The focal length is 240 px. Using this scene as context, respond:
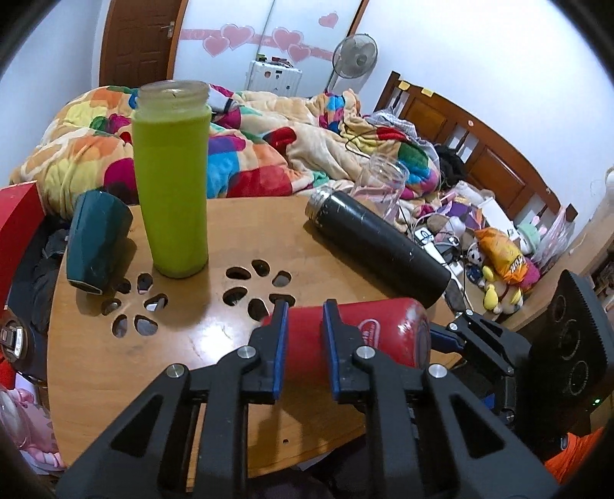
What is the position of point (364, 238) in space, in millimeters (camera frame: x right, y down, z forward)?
(71, -13, 288)

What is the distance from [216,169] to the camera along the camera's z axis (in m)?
0.465

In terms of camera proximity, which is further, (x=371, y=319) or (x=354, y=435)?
(x=354, y=435)

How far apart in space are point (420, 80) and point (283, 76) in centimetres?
99.2

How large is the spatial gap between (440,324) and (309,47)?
2360mm

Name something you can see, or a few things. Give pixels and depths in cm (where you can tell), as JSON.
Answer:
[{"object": "red cup", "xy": [368, 334]}, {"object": "round wooden table", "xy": [172, 345], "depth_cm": 17.5}, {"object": "clear glass", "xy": [383, 184]}, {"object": "tall green cup", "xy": [172, 184], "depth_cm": 14.9}, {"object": "colourful blanket", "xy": [268, 146], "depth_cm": 57.1}, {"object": "black flask", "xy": [378, 250], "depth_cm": 28.3}]

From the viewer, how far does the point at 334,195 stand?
0.305m

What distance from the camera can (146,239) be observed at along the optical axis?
24.2cm

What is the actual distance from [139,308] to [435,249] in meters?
0.766

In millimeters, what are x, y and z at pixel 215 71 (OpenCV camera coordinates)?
(-793, -1524, 1492)

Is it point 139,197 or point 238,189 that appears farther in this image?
point 238,189

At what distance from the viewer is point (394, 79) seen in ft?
4.329

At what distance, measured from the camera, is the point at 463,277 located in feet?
2.124

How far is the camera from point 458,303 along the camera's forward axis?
496mm

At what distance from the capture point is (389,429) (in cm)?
4.8

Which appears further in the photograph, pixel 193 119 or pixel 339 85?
pixel 339 85

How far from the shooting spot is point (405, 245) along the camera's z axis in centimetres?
27.5

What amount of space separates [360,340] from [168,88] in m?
0.184
